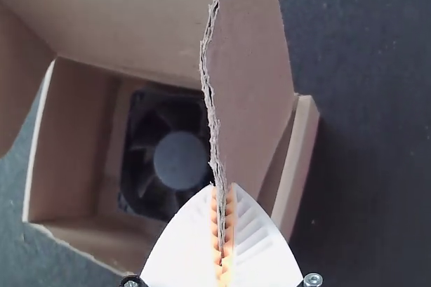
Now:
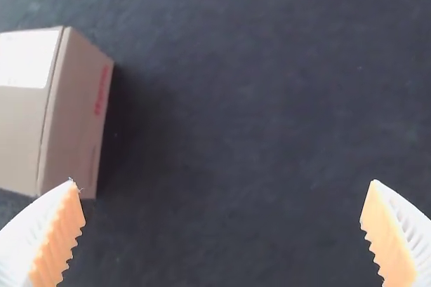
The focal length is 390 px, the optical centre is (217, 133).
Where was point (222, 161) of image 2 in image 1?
[418, 274]
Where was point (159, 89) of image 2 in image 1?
[378, 181]
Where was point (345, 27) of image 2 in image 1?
out of view
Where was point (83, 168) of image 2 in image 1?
hidden
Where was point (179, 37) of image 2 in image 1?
[410, 120]
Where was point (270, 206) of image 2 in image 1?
out of view
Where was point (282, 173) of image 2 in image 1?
out of view
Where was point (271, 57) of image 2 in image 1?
out of view
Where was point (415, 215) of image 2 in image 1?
on the gripper
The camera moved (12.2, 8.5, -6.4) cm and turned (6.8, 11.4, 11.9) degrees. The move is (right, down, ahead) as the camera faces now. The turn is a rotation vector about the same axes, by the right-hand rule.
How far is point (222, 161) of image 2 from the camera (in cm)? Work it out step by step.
Same point in image 1: (418, 274)
Lens distortion: too large to triangulate
Depth ≈ 31.6 cm
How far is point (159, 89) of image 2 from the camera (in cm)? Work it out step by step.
Same point in image 1: (378, 181)
Lens distortion: too large to triangulate
Depth ≈ 33.4 cm
